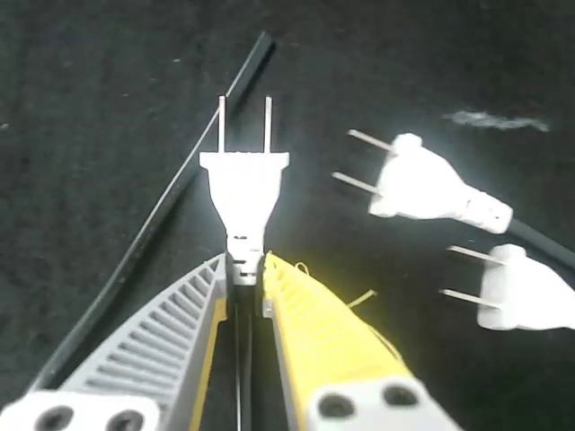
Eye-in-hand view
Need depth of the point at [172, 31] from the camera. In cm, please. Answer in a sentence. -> The depth is 10.6 centimetres.
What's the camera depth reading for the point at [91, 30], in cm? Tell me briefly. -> Somewhere near 10.5 centimetres.
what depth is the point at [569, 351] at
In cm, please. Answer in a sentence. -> Its depth is about 10.9 centimetres.
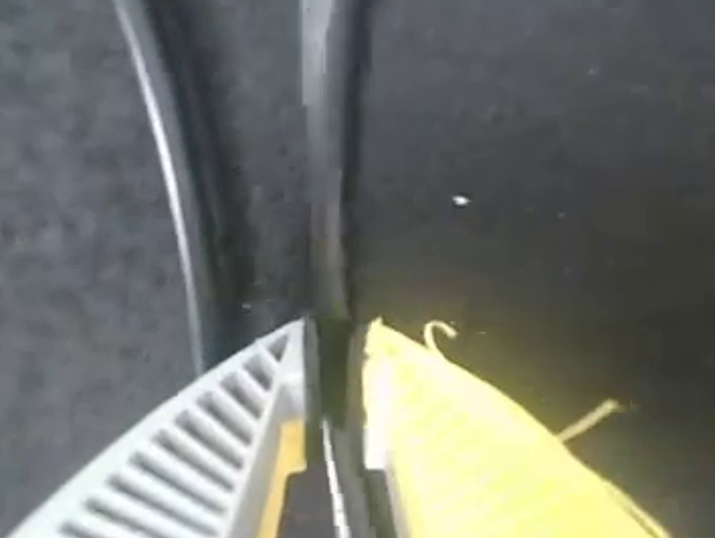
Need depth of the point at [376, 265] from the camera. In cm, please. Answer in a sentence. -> The depth is 10.8 centimetres.
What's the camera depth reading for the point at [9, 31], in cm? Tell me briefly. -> Somewhere near 9.7 centimetres.
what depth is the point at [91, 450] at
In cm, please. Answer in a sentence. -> Its depth is about 11.7 centimetres.
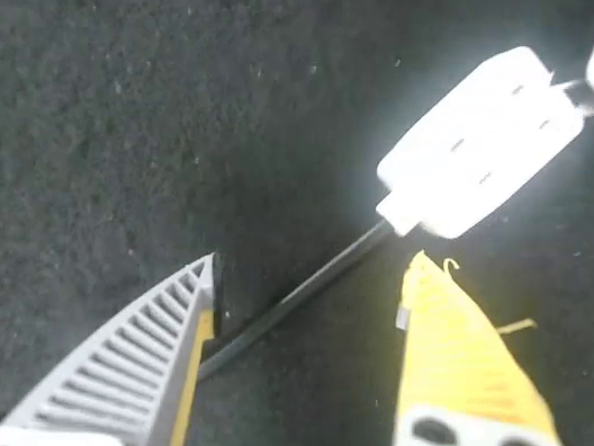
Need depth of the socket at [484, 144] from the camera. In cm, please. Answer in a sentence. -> The depth is 14.1 centimetres.
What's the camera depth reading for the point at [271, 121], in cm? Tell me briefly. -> Somewhere near 14.9 centimetres.
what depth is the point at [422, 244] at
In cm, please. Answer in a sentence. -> Its depth is about 15.7 centimetres.
